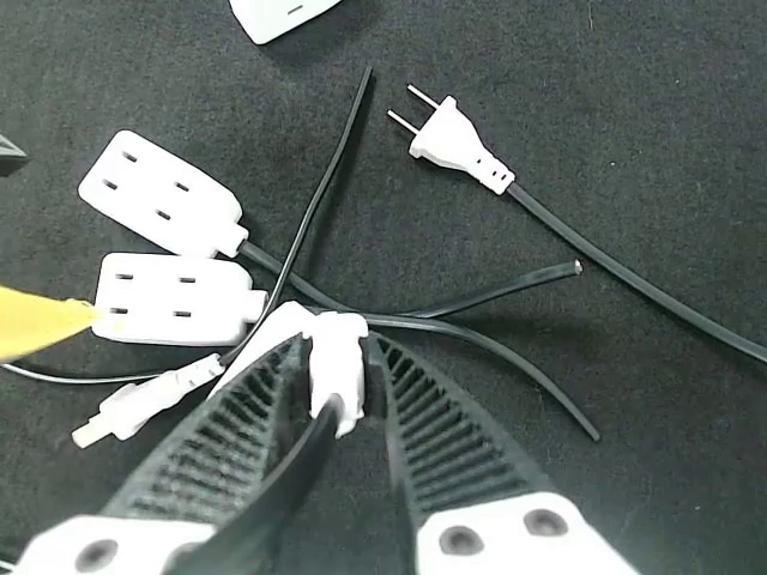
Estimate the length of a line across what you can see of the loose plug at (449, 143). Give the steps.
True size: about 2.0 cm
Edges: (428, 160), (473, 125)
Apparent size = sqrt((473 - 428)^2 + (160 - 125)^2) = 57 px
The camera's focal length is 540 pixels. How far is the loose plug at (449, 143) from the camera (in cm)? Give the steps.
Depth = focal length * true size / apparent size = 540 * 2.0 / 57 = 18.9 cm
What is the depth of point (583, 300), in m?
0.20
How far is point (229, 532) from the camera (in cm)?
7.5
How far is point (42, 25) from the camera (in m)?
0.23
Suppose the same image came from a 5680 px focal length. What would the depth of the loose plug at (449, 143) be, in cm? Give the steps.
Depth = focal length * true size / apparent size = 5680 * 2.0 / 57 = 199.3 cm
